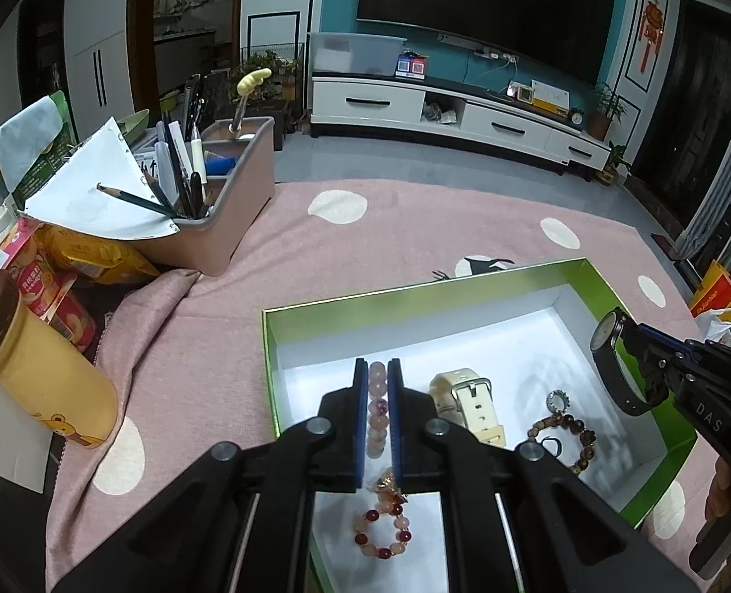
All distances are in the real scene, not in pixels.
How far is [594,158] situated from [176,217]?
2.367 metres

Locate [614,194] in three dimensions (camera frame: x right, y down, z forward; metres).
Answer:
(1.980, -0.807, 1.729)

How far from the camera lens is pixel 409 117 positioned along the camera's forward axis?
145.6 centimetres

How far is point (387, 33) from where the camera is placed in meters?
1.291

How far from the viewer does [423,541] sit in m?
0.143

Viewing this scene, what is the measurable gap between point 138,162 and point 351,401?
0.326 metres

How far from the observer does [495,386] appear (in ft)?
0.721

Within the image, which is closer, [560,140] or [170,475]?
[170,475]

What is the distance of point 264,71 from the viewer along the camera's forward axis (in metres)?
0.182

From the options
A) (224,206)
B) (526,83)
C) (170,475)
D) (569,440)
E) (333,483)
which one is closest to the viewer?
(333,483)

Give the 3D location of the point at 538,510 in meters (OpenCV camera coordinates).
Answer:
(0.035, 0.045, 0.044)

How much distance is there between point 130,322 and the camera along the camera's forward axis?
204mm

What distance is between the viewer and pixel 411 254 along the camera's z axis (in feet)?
1.029

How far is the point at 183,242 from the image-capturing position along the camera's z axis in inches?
9.33

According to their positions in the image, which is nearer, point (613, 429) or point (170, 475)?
point (170, 475)

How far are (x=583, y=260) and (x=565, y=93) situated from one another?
2165 mm

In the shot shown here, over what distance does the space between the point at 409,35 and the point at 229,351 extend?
1.939m

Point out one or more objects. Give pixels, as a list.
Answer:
- brown bead bracelet (567, 444)
